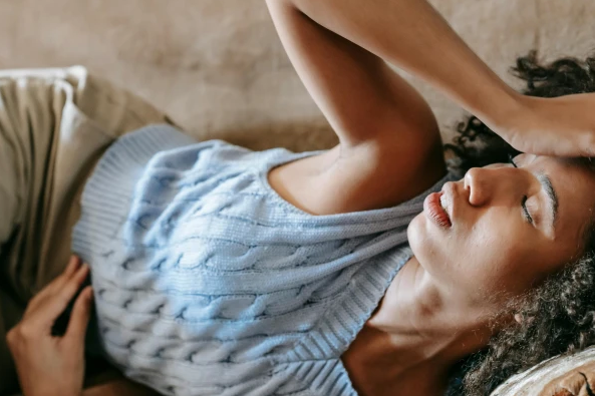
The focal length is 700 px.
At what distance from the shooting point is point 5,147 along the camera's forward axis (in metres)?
1.24

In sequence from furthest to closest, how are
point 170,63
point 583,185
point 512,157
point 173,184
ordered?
point 170,63 > point 173,184 > point 512,157 > point 583,185

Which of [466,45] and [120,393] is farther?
[120,393]

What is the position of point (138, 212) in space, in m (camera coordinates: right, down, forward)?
(-0.27, 0.02, 1.20)

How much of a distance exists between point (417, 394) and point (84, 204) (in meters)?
0.67

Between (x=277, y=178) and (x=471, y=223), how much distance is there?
1.25ft

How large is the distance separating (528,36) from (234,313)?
68cm

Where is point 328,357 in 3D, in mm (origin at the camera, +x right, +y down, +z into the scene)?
(48, 246, 1074)

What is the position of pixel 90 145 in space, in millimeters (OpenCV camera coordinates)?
(-376, -95, 1297)

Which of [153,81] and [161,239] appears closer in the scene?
[161,239]

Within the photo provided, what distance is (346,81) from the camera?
1.01 metres

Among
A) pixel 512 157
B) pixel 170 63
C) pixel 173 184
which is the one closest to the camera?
pixel 512 157

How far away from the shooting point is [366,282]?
1.08 m

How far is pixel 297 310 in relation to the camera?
3.54ft

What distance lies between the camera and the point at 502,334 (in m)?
0.95

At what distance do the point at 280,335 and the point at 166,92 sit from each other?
0.65 metres

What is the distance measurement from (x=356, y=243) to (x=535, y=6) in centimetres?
52

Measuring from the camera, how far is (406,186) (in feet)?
3.54

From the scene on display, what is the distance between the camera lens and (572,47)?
1174mm

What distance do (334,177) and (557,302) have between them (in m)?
0.37

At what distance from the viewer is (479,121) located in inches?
46.8

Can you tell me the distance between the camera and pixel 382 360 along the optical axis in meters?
1.09

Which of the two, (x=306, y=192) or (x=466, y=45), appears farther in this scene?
(x=306, y=192)
